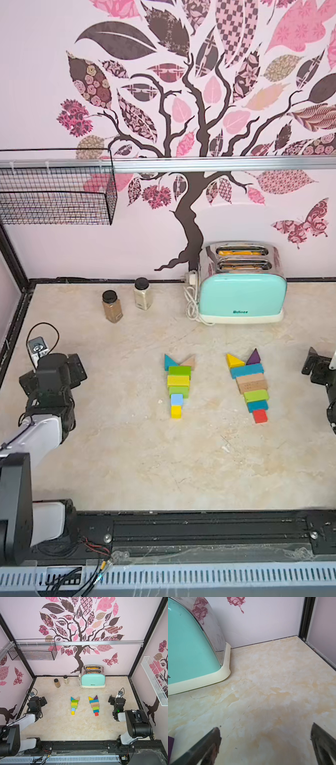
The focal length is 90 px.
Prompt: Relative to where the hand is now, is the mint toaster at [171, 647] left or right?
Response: left

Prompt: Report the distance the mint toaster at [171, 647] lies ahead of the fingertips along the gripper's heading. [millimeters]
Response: about 126 mm

